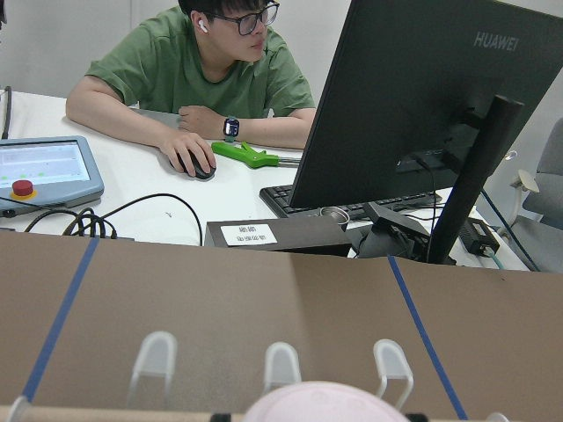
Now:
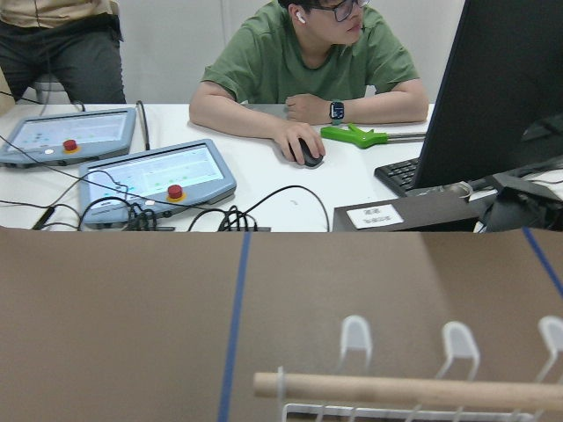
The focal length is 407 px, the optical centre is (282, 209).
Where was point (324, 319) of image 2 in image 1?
hidden
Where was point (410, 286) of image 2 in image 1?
[270, 308]
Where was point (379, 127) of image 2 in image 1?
[272, 150]
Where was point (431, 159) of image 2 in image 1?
[307, 179]
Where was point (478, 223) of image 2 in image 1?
[352, 250]
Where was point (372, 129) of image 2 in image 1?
[264, 151]
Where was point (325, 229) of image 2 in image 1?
[196, 244]
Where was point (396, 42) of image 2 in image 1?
[296, 70]
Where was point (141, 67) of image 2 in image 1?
[31, 58]
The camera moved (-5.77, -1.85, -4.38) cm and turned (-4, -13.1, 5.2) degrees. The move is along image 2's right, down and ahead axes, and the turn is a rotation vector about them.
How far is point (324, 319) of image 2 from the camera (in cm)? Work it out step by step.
In image 1: hidden, so can't triangulate
Depth by eye ~ 47.0 cm
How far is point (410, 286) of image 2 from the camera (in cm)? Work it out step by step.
In image 1: (270, 308)
Lens distortion: small
Without the rotation = (270, 308) rotated by (4, 13.1, -5.2) degrees = (371, 277)
Parallax in x = 371 - 410 = -39 px
Pixels from centre = 371 - 282 = 89 px
Depth = (focal length * move right - pixels from centre * move ahead) / parallax = (407 * (-5.77) - 89 * (-4.38)) / (-39) = (-2348.39 - (-389.82)) / (-39) = -1958.57 / (-39) = 50.2 cm
